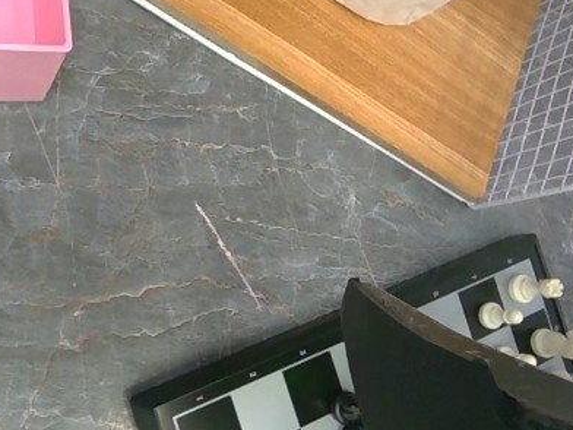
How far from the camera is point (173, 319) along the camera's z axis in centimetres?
32.7

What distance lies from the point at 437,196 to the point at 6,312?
275 millimetres

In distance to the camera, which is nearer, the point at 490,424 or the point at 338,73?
the point at 490,424

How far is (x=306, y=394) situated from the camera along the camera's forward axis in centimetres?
34.3

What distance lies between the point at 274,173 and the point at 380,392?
0.824ft

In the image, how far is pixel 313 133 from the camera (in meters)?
0.39

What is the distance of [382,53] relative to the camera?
40.5cm

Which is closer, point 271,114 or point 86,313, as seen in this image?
point 86,313

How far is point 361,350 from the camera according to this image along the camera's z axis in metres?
0.14

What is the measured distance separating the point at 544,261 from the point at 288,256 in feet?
0.59

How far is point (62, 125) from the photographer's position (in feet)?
1.02

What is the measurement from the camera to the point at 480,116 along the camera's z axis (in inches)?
17.25

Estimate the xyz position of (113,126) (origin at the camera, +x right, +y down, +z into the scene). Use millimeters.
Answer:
(-92, -47, 325)

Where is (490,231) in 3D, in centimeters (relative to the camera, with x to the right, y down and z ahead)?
(13.1, 1.1, 44.7)

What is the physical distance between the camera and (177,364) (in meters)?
0.33

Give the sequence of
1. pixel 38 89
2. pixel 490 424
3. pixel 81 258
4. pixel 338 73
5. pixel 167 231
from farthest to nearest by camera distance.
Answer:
pixel 338 73
pixel 167 231
pixel 81 258
pixel 38 89
pixel 490 424

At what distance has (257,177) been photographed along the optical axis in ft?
1.19

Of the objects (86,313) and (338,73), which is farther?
(338,73)

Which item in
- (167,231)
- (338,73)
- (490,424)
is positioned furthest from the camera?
(338,73)

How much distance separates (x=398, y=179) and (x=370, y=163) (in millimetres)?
22

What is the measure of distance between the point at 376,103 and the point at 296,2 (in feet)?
0.25

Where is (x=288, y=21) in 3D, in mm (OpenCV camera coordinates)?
(0, -113, 374)

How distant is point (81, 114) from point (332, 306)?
17.9 centimetres
